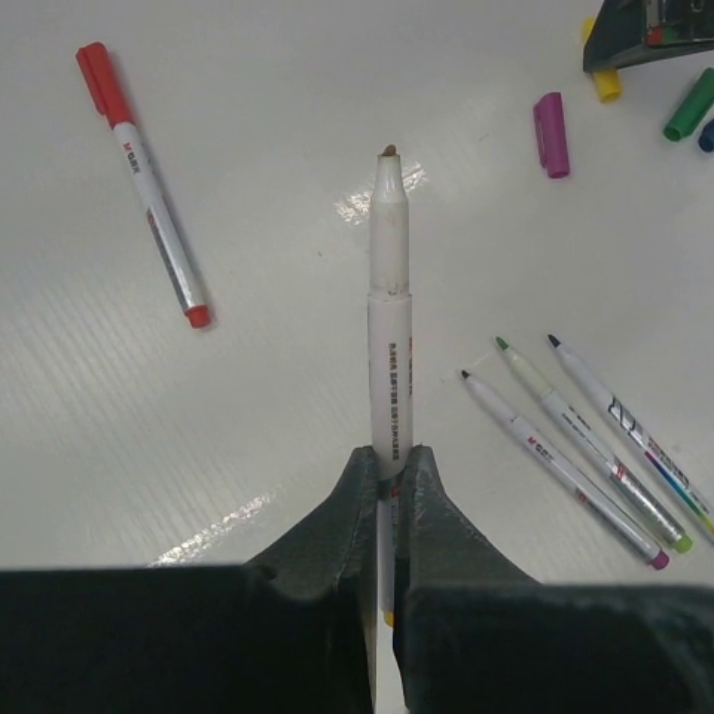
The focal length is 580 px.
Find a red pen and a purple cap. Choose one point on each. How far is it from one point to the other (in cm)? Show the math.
Red pen: pixel (109, 97), depth ~ 26.3 cm
Purple cap: pixel (548, 110), depth ~ 28.9 cm
Gap across the image ~ 20.7 cm
Depth gap = 28.9 - 26.3 = 2.6 cm
Distance = sqrt(gap across the image**2 + depth gap**2) = sqrt(20.7**2 + 2.6**2) = 20.9 cm
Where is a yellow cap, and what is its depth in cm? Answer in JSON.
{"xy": [607, 82], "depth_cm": 29.6}
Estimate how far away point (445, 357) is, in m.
0.277
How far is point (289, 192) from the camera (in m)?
0.277
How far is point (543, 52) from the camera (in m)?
0.301
